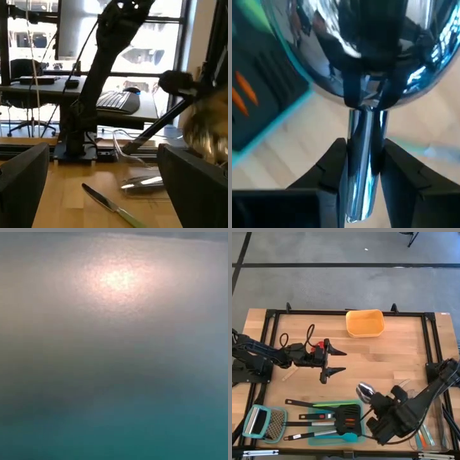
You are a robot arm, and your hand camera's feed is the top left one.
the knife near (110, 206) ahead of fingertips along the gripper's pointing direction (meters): 0.24
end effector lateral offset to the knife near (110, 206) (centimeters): right by 5
